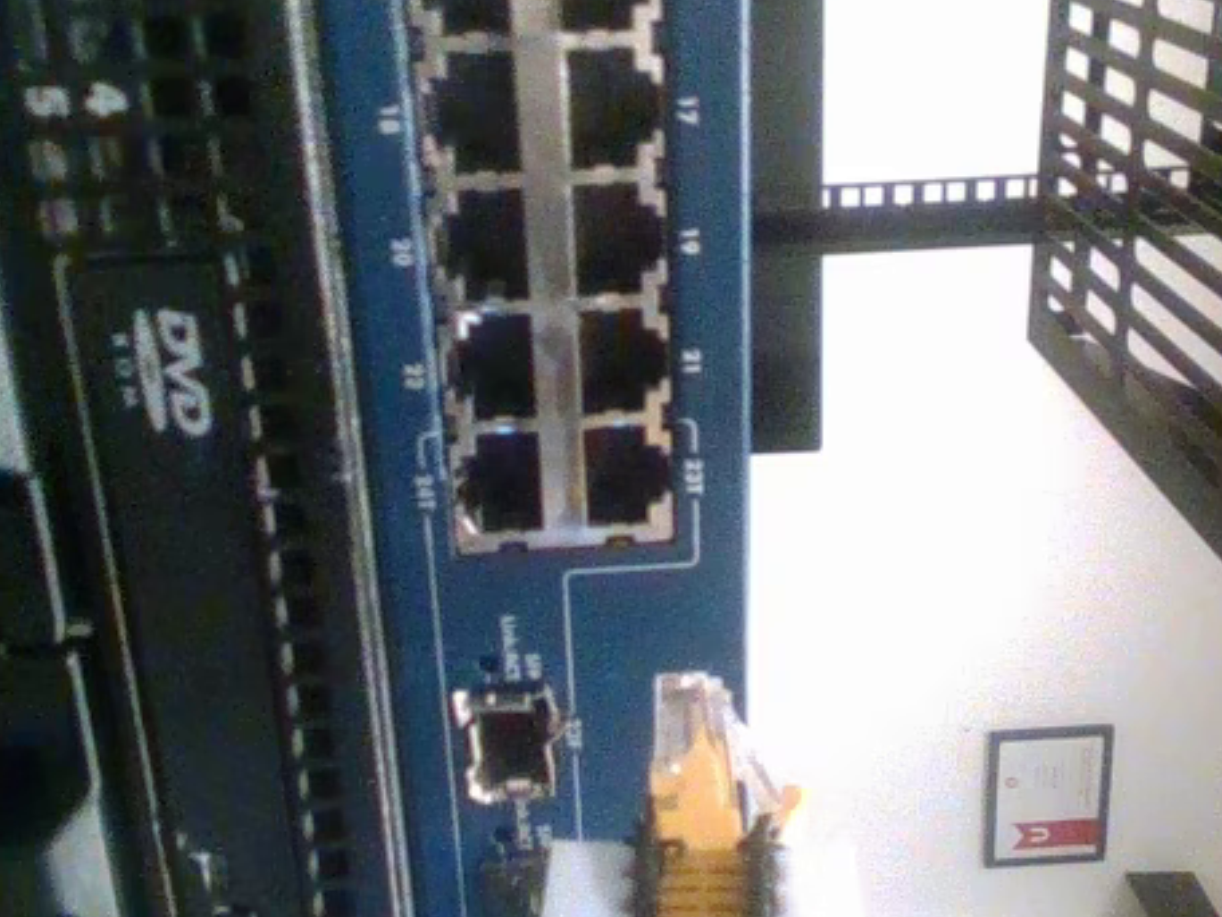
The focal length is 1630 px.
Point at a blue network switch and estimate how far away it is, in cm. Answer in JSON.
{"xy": [644, 239], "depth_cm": 17.9}
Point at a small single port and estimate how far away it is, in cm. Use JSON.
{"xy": [502, 749], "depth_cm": 20.3}
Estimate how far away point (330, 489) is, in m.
0.175
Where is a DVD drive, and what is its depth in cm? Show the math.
Location: (175, 371)
Edges: (139, 714), (276, 690)
Apparent size = √((276 - 139)² + (714 - 690)²) = 139 px
Actual size ≈ 1.5 cm
Distance from the camera = focal length × actual size / apparent size = 1630 × 1.5 / 139 = 17.6 cm
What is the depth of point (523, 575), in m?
0.194
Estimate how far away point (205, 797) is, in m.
0.189
